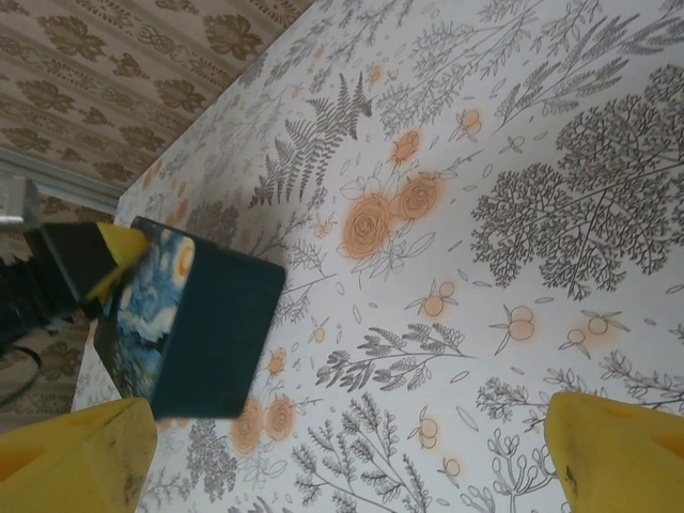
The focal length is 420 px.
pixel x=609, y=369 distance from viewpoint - 6.1in
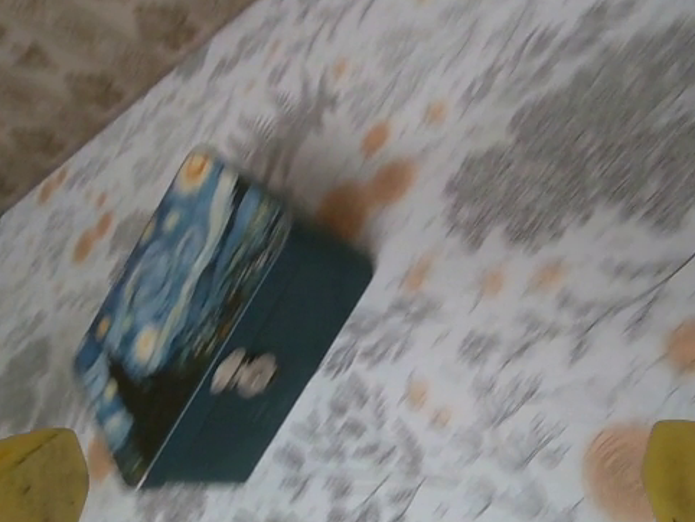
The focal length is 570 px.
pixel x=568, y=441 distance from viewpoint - 9.4in
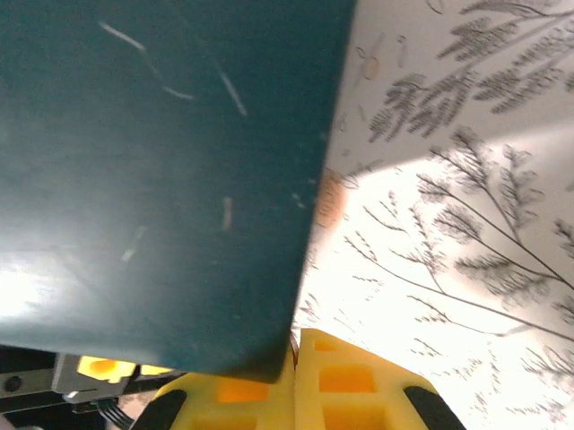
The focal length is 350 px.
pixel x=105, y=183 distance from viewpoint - 1.7in
